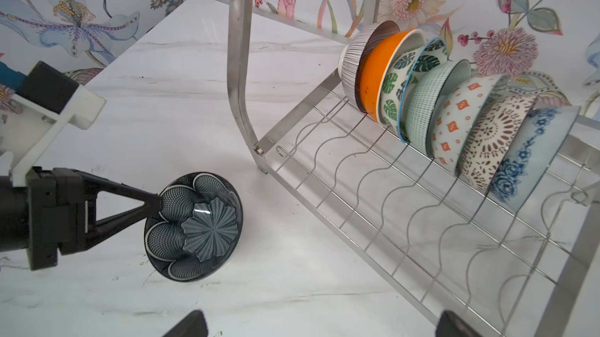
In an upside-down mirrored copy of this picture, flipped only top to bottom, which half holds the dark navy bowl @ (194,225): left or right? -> Left
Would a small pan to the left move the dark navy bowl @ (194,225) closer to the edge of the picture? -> No
